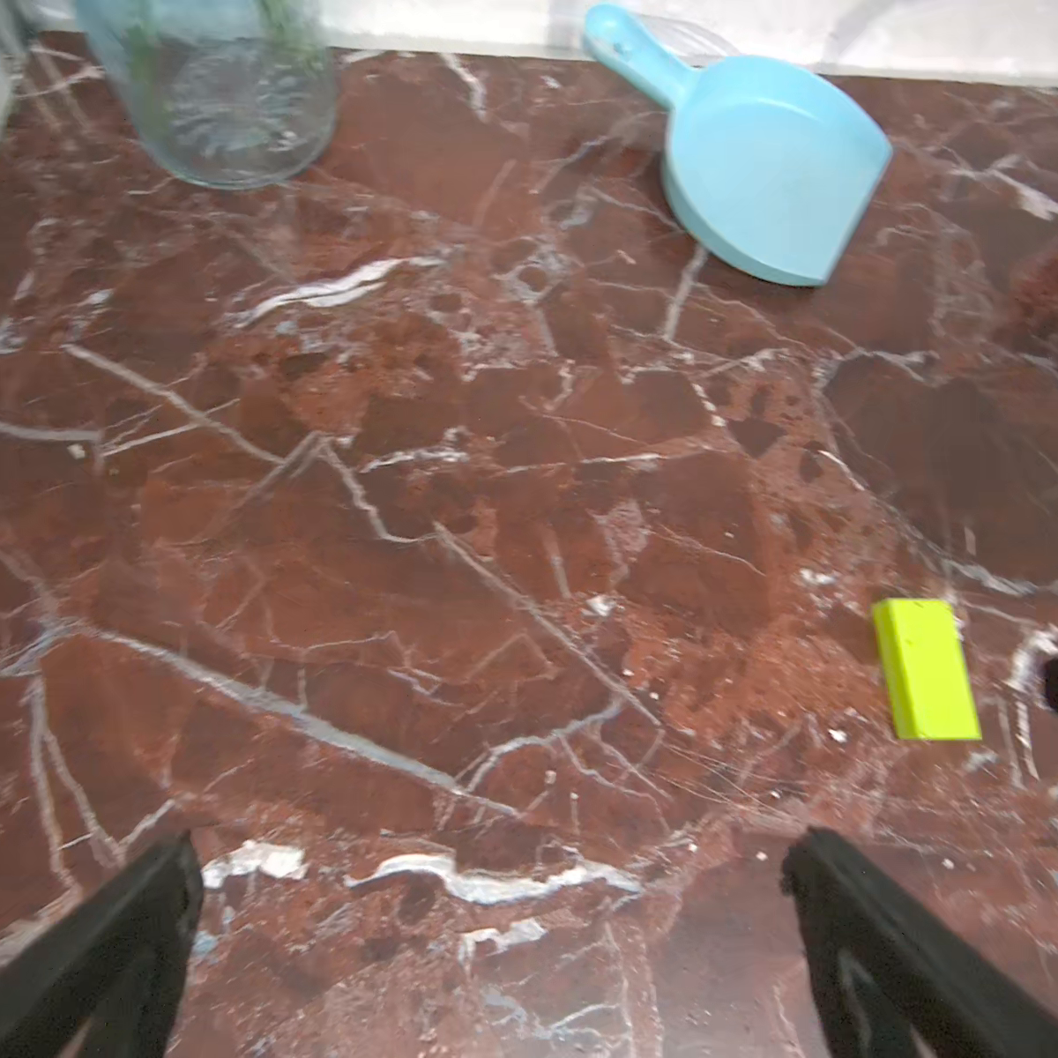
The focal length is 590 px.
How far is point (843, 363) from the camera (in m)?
0.344
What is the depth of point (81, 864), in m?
0.251
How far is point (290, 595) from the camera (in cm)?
29.0
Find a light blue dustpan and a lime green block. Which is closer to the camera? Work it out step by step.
Light blue dustpan: at (778, 152), depth ≈ 38.7 cm
Lime green block: at (926, 670), depth ≈ 27.5 cm
Depths: 27.5 < 38.7
Closer: lime green block
